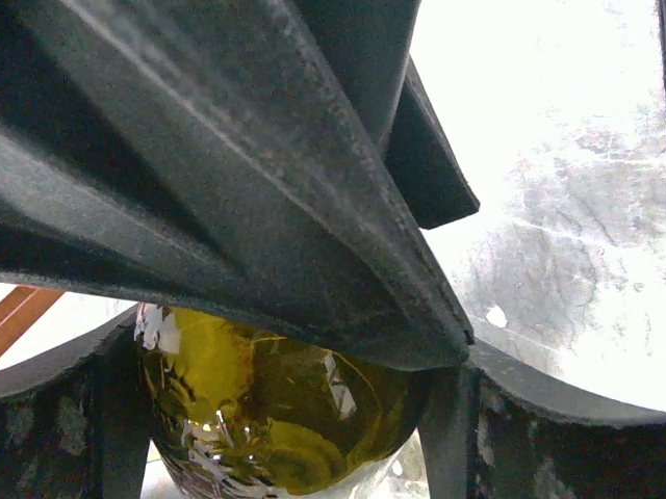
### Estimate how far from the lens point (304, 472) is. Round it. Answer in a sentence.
From the lens, point (304, 472) is about 0.09 metres away.

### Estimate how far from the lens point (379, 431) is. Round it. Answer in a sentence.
From the lens, point (379, 431) is about 0.09 metres away.

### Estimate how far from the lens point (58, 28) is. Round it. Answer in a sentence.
From the lens, point (58, 28) is about 0.04 metres away.

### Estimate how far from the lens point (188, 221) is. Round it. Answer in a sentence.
From the lens, point (188, 221) is about 0.06 metres away.

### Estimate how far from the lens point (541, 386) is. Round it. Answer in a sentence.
From the lens, point (541, 386) is about 0.08 metres away.

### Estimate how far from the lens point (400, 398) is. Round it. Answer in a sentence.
From the lens, point (400, 398) is about 0.09 metres away.

